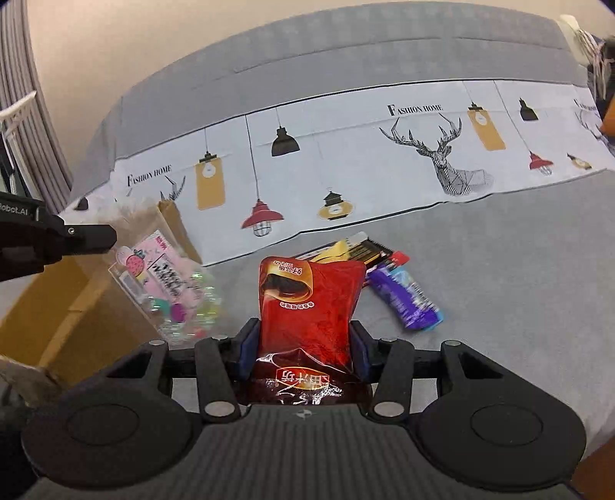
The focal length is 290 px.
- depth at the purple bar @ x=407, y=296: 28.9 centimeters
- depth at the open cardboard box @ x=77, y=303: 42.8 centimeters
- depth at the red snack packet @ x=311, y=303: 12.5 centimeters
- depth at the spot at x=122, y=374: 6.7 centimeters
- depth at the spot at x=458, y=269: 31.7 centimeters
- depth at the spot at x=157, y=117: 58.7 centimeters
